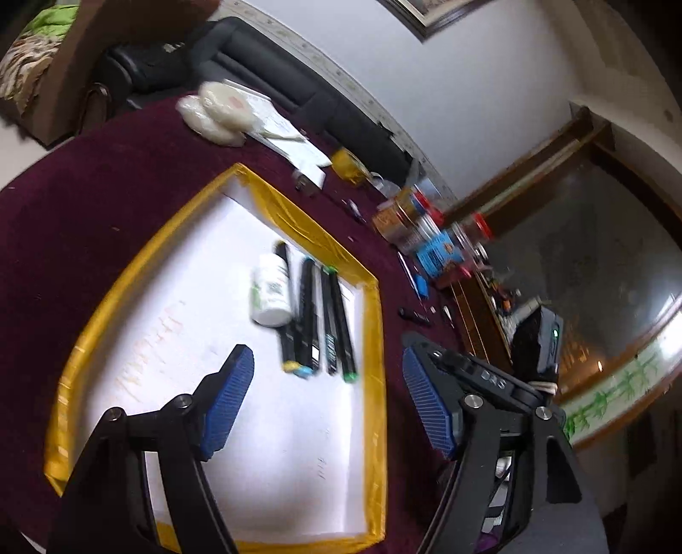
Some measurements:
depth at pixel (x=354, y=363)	10.3 in.
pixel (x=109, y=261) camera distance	5.4 in.
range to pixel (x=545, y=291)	42.7 in.
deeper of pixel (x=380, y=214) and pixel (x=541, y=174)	Pixel (x=541, y=174).
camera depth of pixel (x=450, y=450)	2.4 in.
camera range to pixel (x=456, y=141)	60.4 in.
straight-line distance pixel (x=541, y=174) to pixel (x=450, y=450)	77.4 in.
